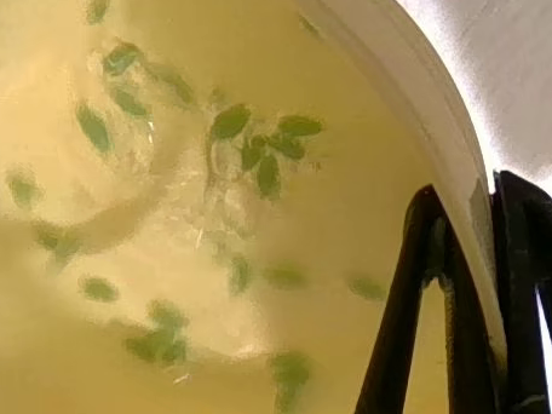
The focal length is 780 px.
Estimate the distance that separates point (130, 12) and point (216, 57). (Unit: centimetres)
1.9 centimetres.
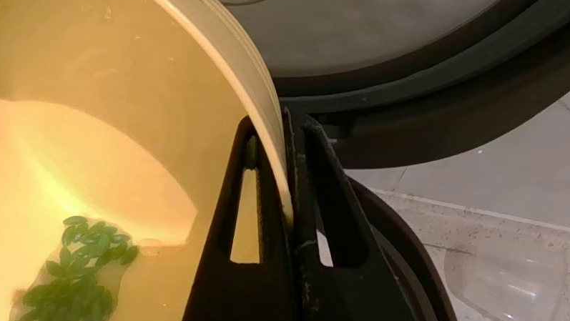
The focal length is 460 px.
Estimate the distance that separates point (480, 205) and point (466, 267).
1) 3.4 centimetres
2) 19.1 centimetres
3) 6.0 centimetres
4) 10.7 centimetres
3
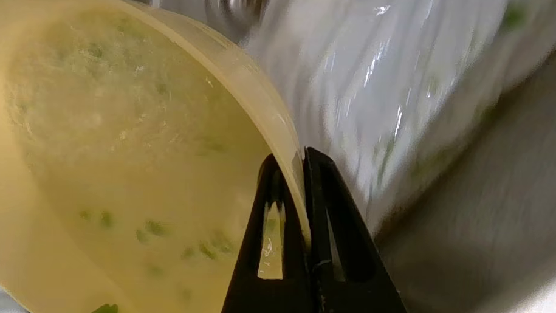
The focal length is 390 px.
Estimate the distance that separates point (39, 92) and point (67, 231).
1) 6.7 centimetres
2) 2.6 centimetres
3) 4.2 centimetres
1
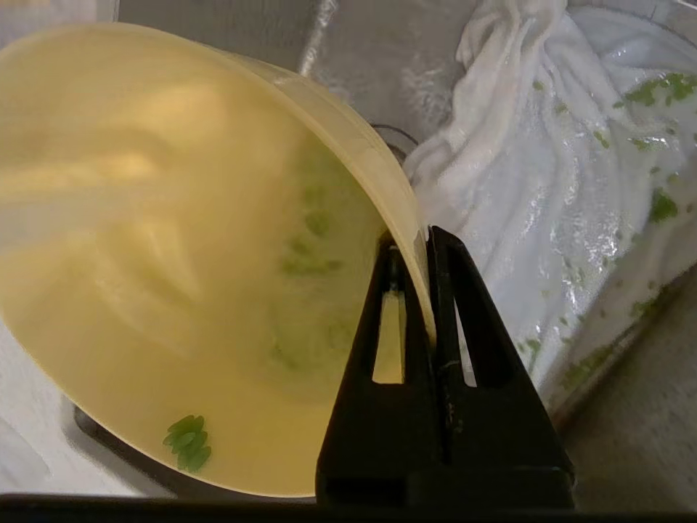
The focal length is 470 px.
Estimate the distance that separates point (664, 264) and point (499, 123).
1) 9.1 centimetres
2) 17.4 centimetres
2
